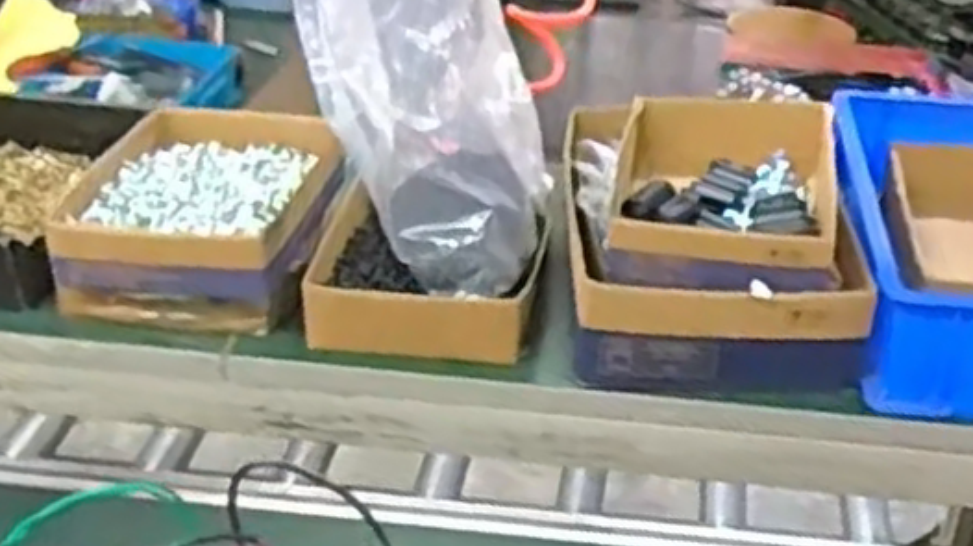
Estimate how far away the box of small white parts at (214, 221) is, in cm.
80.4
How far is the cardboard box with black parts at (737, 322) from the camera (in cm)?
79.6
